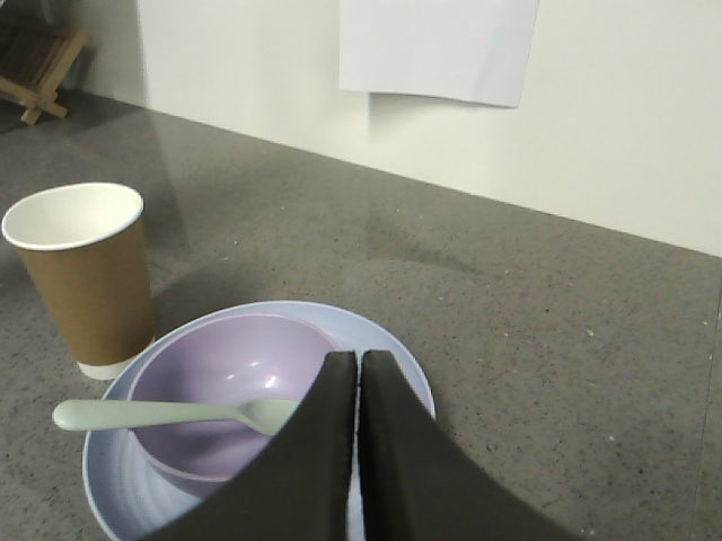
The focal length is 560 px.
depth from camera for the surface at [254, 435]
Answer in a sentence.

Relative to the camera, the surface at [254, 435] sits at a depth of 15.4in.

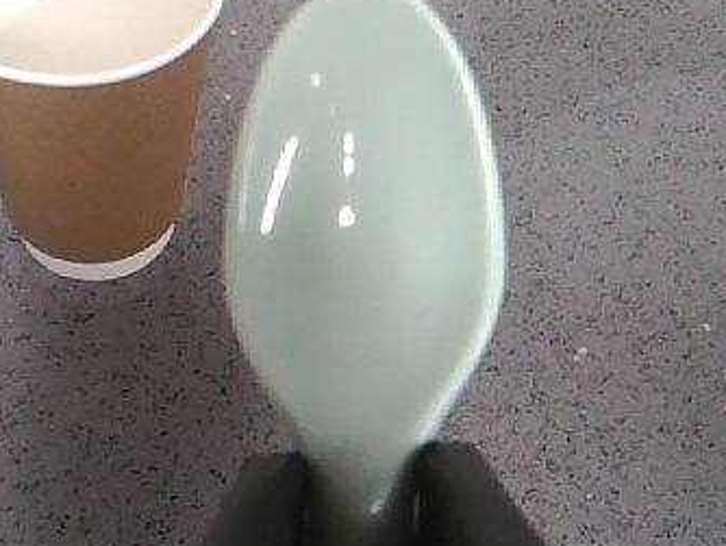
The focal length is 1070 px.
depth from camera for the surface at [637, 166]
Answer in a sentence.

Relative to the camera, the surface at [637, 166] sits at a depth of 18.3in.

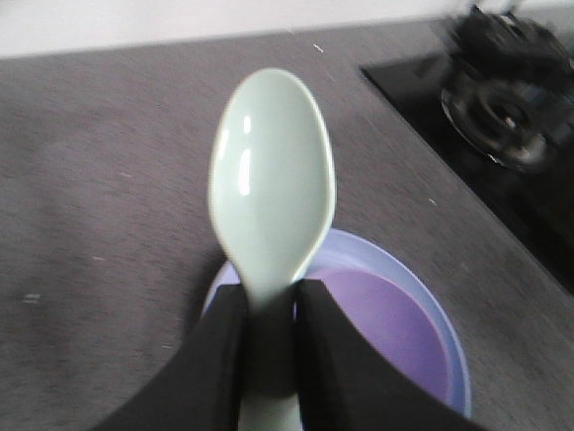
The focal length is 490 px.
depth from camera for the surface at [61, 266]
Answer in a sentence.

Relative to the camera, the surface at [61, 266] sits at a depth of 15.4in.

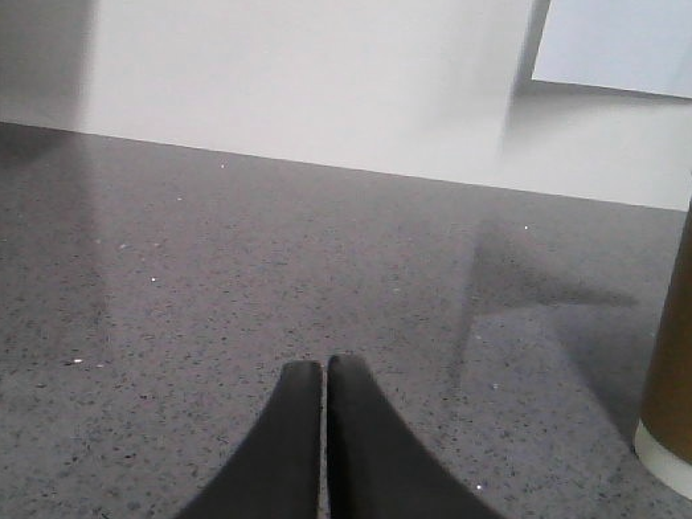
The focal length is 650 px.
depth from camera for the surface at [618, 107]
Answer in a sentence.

Relative to the camera, the surface at [618, 107] sits at a depth of 26.1in.

